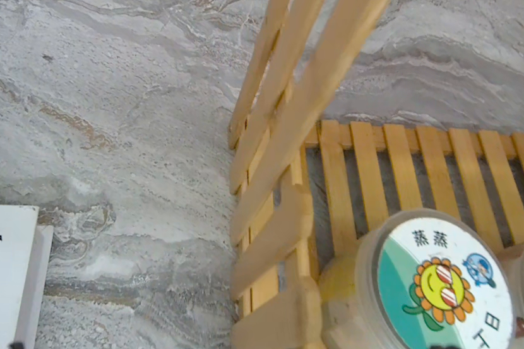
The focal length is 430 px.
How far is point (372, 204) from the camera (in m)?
0.335
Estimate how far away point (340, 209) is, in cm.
33.0
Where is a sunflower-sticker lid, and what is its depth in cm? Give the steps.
Pixel: (442, 286)
Edge pixels: (375, 280), (511, 300)
Size in pixels = √((511 - 375)² + (300 - 280)²) = 137 px
Real size ≈ 7.5 cm
Distance from the camera = focal length × real size / size in pixels = 430 × 7.5 / 137 = 23.5 cm
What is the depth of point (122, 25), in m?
0.409
